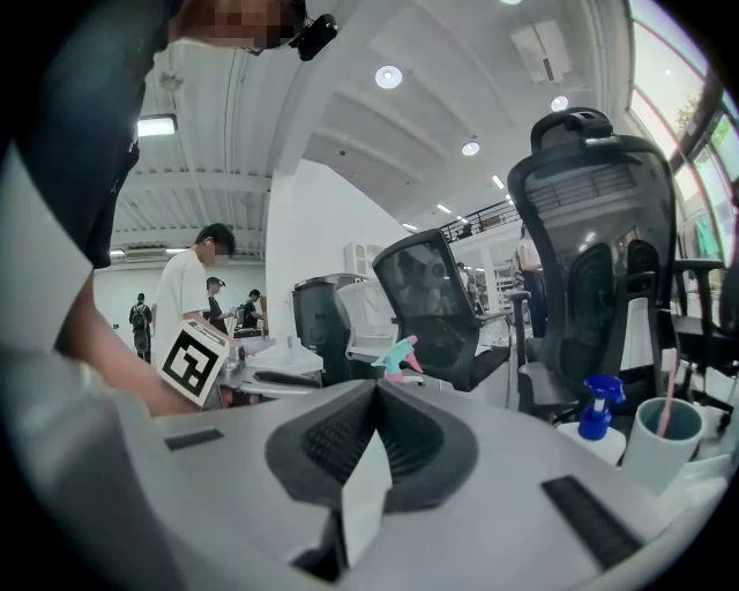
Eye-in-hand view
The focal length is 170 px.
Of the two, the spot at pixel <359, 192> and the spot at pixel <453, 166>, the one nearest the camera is the spot at pixel <359, 192>.
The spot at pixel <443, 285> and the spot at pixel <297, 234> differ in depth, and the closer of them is the spot at pixel <443, 285>.
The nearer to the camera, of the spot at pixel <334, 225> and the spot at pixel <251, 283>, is the spot at pixel <334, 225>.
